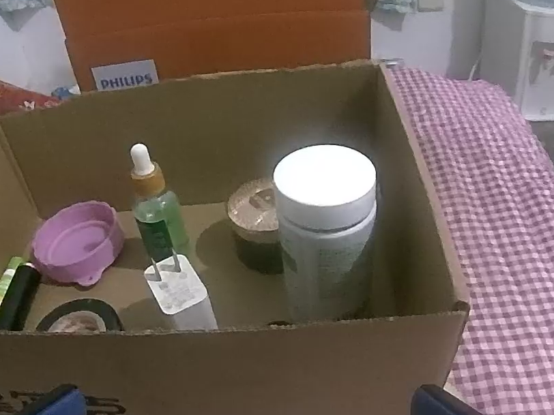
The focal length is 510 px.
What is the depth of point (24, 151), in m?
0.36
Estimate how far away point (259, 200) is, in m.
0.33
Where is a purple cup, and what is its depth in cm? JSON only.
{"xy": [77, 250], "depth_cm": 36.4}
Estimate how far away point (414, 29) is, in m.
1.29
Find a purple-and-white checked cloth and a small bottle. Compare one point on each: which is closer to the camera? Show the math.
Purple-and-white checked cloth: at (547, 349), depth ≈ 27.0 cm
Small bottle: at (157, 210), depth ≈ 30.0 cm
Compare the depths: 27.0 < 30.0
Closer to the camera: purple-and-white checked cloth
